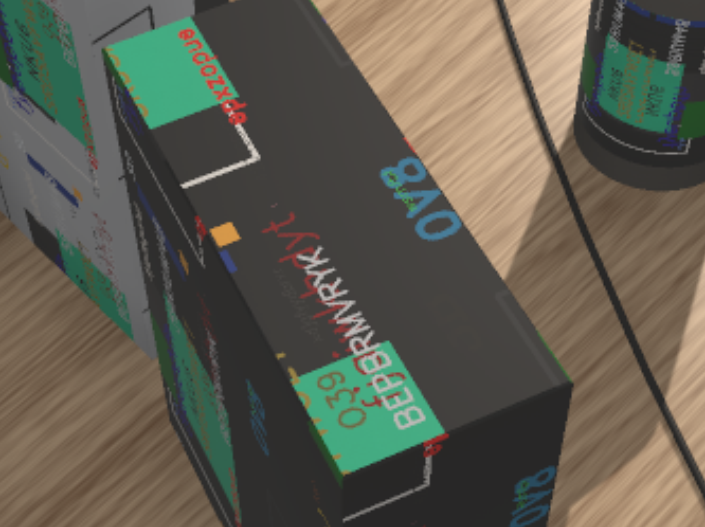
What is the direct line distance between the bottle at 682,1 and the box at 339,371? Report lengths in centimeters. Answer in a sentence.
From the bottle at 682,1 to the box at 339,371 it is 27.3 cm.
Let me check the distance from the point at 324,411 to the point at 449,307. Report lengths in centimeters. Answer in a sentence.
The estimated distance from the point at 449,307 to the point at 324,411 is 4.3 cm.
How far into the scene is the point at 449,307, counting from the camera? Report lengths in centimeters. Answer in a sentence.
From the viewpoint of this photo, the point at 449,307 is 41.1 cm away.
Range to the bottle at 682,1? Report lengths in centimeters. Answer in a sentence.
Along the camera's viewing axis, the bottle at 682,1 is 61.2 cm out.
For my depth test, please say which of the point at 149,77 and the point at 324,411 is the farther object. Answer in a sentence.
Between the point at 324,411 and the point at 149,77, the one that lies farther from the camera is the point at 149,77.
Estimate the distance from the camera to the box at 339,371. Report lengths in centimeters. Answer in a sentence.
The distance between the lens and the box at 339,371 is 40.0 cm.
